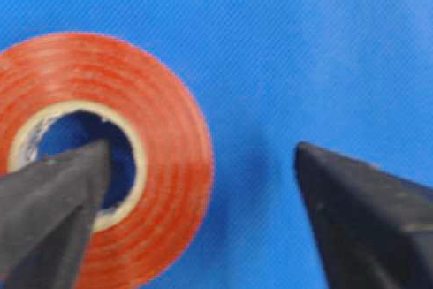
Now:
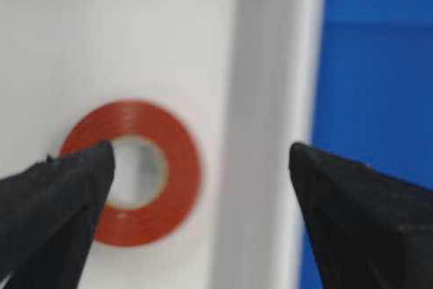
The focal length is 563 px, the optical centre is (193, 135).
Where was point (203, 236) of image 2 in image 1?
out of view
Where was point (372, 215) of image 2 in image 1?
on the gripper
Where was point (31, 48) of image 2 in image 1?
out of view
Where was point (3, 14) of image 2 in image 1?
out of view
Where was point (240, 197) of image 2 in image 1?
out of view
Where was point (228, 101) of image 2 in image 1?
out of view
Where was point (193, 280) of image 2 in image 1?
out of view
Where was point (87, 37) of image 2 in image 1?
out of view
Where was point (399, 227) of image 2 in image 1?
on the gripper
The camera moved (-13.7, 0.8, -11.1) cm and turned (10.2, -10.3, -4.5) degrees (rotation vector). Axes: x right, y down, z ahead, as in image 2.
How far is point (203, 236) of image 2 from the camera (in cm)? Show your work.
Same point in image 1: out of view, so can't triangulate
Depth ≈ 29.3 cm
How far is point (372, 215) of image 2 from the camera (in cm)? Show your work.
Same point in image 1: it moves with the camera, so can't triangulate
Depth ≈ 10.4 cm
